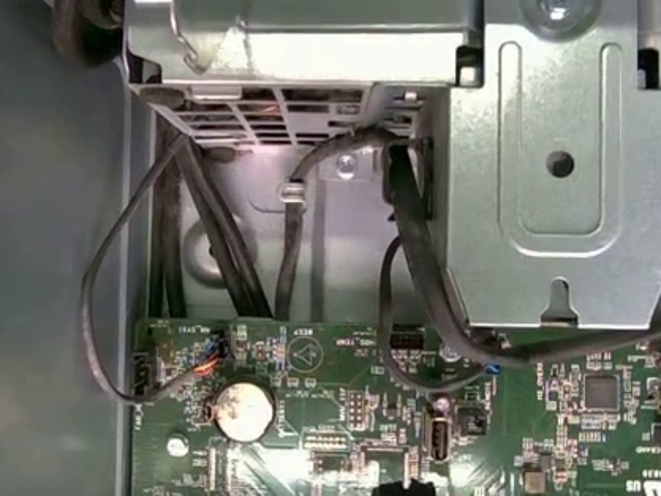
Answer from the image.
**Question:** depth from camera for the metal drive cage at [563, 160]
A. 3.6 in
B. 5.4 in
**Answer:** B. 5.4 in

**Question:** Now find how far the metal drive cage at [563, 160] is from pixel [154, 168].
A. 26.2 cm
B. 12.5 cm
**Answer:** B. 12.5 cm

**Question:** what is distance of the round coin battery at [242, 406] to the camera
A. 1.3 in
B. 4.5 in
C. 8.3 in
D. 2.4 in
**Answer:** C. 8.3 in

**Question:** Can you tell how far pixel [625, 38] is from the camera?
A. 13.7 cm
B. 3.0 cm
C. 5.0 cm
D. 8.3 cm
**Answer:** A. 13.7 cm

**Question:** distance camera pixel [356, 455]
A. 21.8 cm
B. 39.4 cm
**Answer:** A. 21.8 cm

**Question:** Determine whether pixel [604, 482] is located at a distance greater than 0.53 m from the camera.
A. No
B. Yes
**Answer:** A. No

